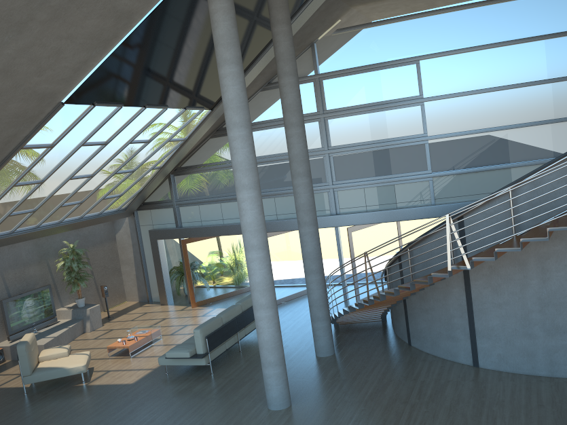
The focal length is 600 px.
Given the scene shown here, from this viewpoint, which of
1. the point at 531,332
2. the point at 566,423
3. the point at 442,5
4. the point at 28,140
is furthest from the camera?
the point at 442,5

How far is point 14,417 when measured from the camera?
10.7 meters

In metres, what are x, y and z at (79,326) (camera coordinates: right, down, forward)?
(-5.33, 2.97, 15.82)

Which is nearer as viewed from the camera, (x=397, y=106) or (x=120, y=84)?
(x=120, y=84)

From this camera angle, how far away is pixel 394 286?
11.8m

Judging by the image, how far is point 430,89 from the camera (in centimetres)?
1404

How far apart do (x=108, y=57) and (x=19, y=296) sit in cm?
795

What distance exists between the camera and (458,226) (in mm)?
9723

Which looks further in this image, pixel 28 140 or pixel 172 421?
pixel 28 140

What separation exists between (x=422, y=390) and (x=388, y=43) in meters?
8.37

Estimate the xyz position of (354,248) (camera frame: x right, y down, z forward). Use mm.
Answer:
(1757, 878, 14761)

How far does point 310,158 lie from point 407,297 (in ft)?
17.7

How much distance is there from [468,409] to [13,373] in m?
9.91

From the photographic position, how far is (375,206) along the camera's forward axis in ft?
48.6

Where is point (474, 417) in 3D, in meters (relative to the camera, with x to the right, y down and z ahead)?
(2.63, 2.82, 8.13)

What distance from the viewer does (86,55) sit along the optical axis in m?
9.24

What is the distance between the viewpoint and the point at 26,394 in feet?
38.7

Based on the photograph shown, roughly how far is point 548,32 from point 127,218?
1268 cm

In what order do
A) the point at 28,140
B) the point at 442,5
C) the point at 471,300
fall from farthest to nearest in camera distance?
the point at 442,5 > the point at 28,140 > the point at 471,300

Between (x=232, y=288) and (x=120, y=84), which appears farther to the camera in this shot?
(x=232, y=288)

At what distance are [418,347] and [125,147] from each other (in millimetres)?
7510

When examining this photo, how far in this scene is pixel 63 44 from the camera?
8631 mm

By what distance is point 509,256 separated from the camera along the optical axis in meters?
9.16
